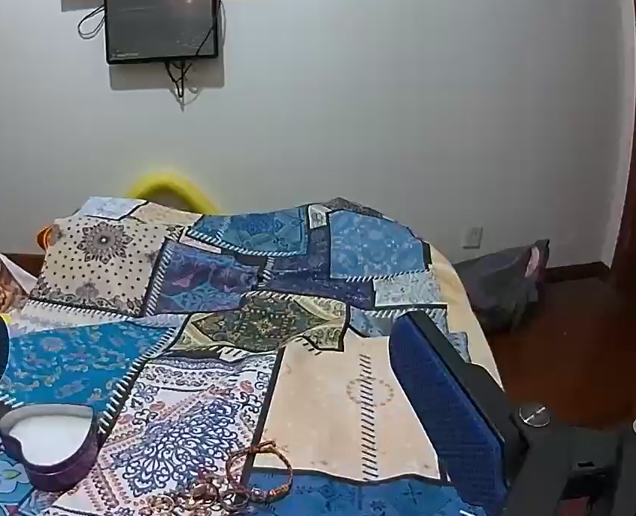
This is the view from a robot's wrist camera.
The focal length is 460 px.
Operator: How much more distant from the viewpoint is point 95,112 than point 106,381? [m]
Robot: 1.0 metres
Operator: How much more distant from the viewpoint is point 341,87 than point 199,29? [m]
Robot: 0.2 metres
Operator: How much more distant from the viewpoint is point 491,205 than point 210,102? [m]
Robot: 0.3 metres
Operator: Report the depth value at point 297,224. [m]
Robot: 1.0 metres
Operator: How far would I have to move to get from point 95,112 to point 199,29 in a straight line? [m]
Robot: 0.5 metres
